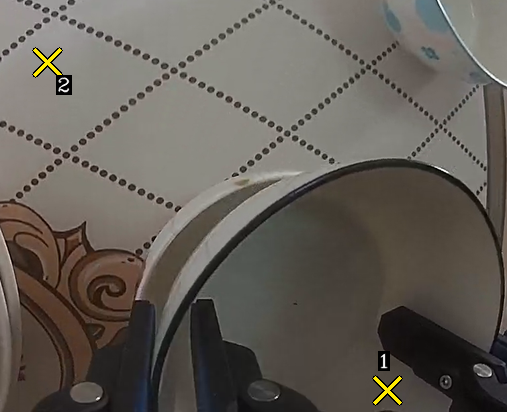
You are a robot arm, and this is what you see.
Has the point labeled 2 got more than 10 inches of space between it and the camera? No.
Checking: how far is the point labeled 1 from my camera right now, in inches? 5.8 inches.
